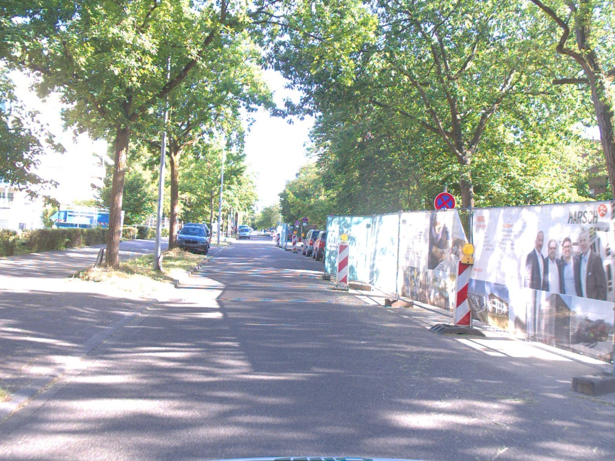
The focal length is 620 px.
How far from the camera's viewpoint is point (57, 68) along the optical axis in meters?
13.0

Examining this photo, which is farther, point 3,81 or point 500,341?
point 3,81

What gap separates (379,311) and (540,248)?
4.61m

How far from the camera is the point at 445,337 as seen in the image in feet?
31.4

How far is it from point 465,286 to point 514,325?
1.53 m

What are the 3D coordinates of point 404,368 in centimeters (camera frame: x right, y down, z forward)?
(111, 151, 714)

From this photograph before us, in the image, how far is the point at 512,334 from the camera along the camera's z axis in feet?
30.2

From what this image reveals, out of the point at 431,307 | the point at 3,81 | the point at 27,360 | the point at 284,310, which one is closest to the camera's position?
the point at 27,360

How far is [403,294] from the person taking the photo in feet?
44.3

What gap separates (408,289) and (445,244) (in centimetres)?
209

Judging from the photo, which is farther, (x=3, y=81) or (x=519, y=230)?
(x=3, y=81)

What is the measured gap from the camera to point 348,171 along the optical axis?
3454 cm

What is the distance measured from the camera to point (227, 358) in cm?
736

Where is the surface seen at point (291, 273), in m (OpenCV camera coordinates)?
(-0.58, 1.43, 21.68)

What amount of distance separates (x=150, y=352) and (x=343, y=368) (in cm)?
245

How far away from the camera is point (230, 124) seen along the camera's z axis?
30190 millimetres

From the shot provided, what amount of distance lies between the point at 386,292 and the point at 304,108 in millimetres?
8329

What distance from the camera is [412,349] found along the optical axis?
27.3 feet

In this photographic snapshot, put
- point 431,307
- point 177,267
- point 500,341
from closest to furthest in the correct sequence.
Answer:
1. point 500,341
2. point 431,307
3. point 177,267

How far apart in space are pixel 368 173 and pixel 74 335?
27.2 metres

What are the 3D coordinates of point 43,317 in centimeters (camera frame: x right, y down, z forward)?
(-394, 124, 917)

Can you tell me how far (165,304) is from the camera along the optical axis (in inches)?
489

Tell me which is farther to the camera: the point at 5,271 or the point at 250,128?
the point at 250,128
